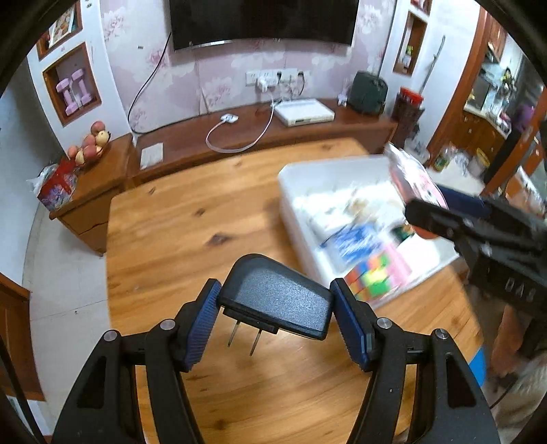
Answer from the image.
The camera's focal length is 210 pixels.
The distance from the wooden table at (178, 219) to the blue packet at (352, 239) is 12.1 in.
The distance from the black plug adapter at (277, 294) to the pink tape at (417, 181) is 4.7 in.
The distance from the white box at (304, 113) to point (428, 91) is 47.7 in.
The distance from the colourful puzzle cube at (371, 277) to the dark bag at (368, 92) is 53.3 in.
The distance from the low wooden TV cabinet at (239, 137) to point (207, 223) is 29.5 in.
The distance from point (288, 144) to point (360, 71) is 32.3 in.
